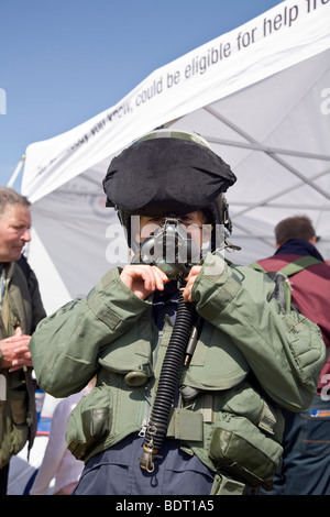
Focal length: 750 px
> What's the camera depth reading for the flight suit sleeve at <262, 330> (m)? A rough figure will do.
Approx. 1.4 m.
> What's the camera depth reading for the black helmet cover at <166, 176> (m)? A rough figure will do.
Approx. 1.5 m.
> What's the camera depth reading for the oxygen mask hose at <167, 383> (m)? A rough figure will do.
Approx. 1.4 m.
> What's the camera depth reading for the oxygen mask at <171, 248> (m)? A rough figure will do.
Approx. 1.5 m.
